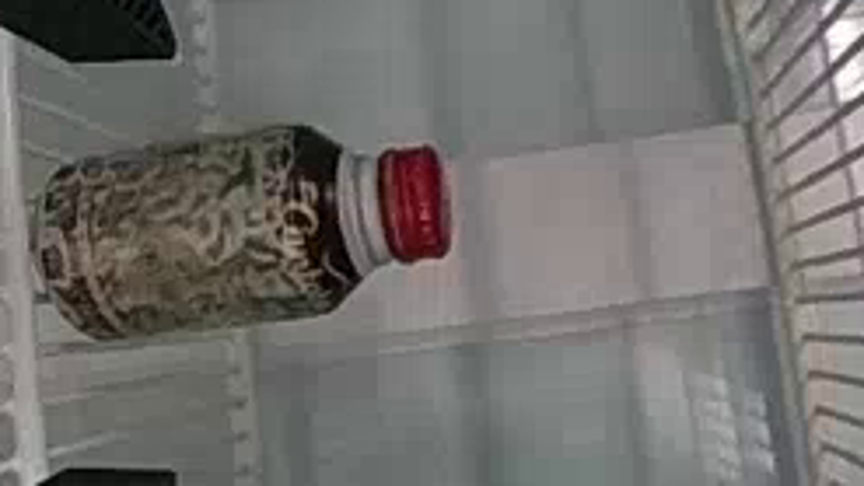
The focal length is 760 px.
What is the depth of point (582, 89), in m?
0.40
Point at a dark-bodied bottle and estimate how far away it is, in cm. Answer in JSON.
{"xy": [299, 229], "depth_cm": 22.9}
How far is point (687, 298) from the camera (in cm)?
37.4
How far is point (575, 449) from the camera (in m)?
0.39
